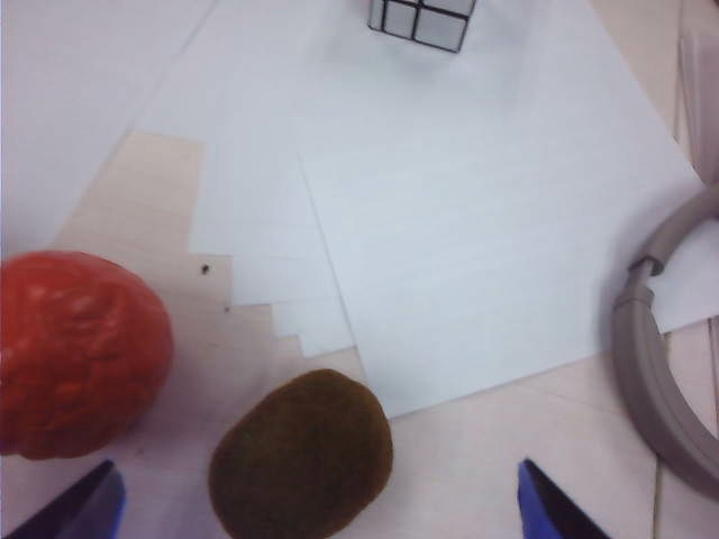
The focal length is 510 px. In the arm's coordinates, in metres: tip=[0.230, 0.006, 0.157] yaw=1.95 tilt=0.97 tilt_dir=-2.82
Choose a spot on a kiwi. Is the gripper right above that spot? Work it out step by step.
Kiwi: at (301, 455)
Spot straight below the gripper: (321, 478)
Offset right in the image ≈ -0.007 m
Offset up in the image ≈ 0.007 m
Image right, in the arm's axes = (cos(yaw), sin(yaw)) = (cos(1.95), sin(1.95)) = (-0.370, 0.929)
Image up, in the arm's axes = (-sin(yaw), cos(yaw)) = (-0.929, -0.370)
Move = offset right × image right + offset up × image up = -0.007 × (-0.370, 0.929) + 0.007 × (-0.929, -0.370) = (-0.004, -0.009) m
Target = tip + move = (0.230, 0.006) + (-0.004, -0.009) = (0.226, -0.003) m
Distance to move = √((-0.004)² + (-0.009)²) = 0.010 m
Lined up (within 0.02 m)? 0.010 < 0.02, so yes
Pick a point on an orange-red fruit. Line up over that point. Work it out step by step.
Orange-red fruit: at (79, 354)
Spot straight below the gripper: (321, 478)
Offset right in the image ≈ -0.079 m
Offset up in the image ≈ 0.035 m
Image right, in the arm's axes = (cos(yaw), sin(yaw)) = (cos(1.95), sin(1.95)) = (-0.370, 0.929)
Image up, in the arm's axes = (-sin(yaw), cos(yaw)) = (-0.929, -0.370)
Move = offset right × image right + offset up × image up = -0.079 × (-0.370, 0.929) + 0.035 × (-0.929, -0.370) = (-0.003, -0.086) m
Target = tip + move = (0.230, 0.006) + (-0.003, -0.086) = (0.227, -0.080) m
Distance to move = √((-0.003)² + (-0.086)²) = 0.086 m
Lined up before moving (within 0.02 m)? 0.086 ≥ 0.02, so no
